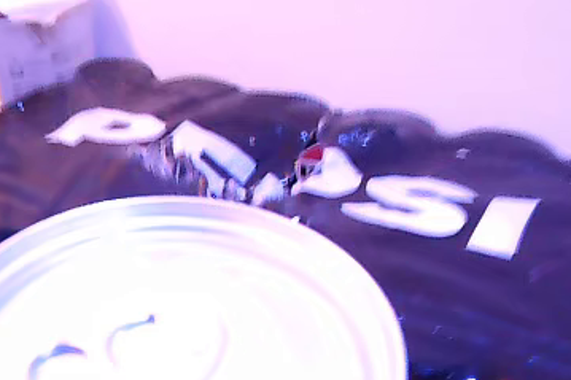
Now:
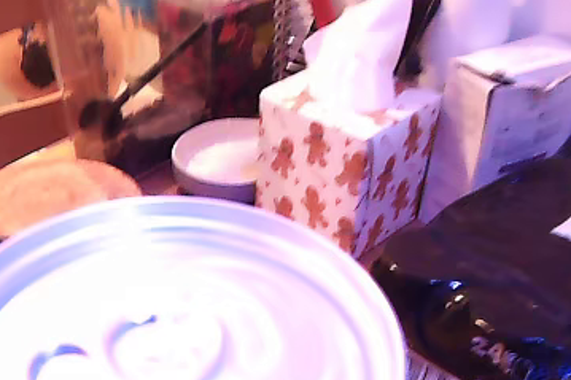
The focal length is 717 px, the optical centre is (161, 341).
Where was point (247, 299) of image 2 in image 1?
moved
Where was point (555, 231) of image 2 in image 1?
[48, 137]
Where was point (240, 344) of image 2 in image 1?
moved
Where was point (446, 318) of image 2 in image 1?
out of view
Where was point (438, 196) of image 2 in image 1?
out of view
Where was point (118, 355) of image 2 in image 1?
moved
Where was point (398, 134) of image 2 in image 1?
out of view
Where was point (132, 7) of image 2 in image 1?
out of view
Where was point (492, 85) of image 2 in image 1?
out of view
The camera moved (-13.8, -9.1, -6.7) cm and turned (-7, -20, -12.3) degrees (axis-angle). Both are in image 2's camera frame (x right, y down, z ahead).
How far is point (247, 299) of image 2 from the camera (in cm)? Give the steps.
Same point in image 1: it moved, so can't triangulate
Depth by eye ≈ 8.9 cm
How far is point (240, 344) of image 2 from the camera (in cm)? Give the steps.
Same point in image 1: it moved, so can't triangulate
Depth by eye ≈ 8.4 cm
